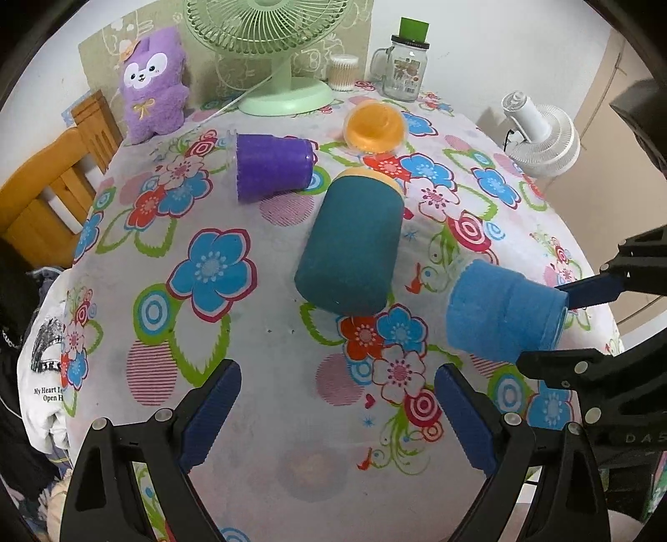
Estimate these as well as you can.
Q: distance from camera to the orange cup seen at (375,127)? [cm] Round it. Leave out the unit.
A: 26
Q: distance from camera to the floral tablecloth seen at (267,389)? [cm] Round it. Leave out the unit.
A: 17
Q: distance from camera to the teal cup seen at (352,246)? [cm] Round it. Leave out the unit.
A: 16
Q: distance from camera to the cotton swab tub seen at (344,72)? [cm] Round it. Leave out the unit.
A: 37
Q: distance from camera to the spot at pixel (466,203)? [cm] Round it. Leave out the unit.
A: 27
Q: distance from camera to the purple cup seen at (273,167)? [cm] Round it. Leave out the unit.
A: 21
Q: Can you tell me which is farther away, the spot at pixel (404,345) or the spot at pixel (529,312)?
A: spot at pixel (404,345)
